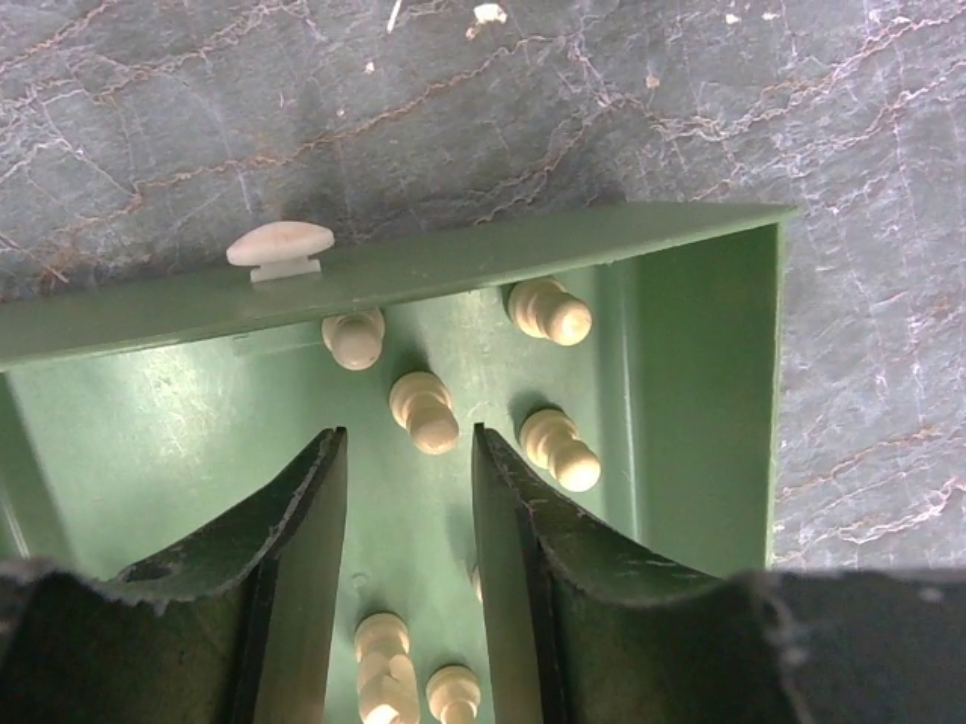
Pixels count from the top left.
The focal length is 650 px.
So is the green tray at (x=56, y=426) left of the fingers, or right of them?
left
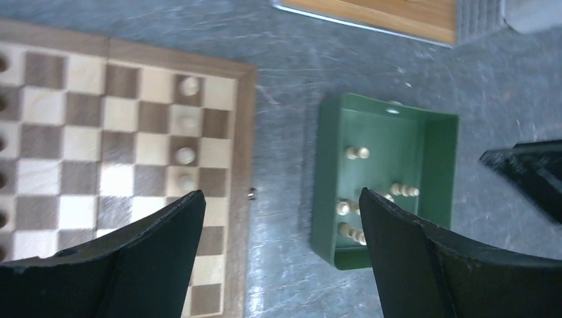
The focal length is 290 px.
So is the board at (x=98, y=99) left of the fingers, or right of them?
left
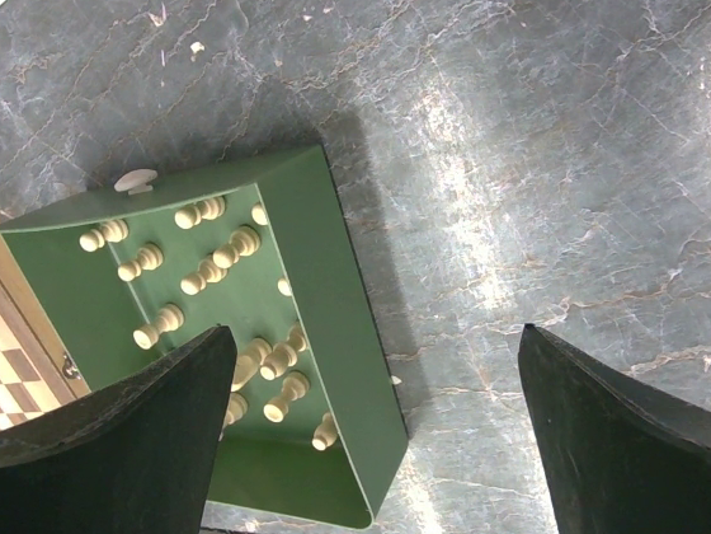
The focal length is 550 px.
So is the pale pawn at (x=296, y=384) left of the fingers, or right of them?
left
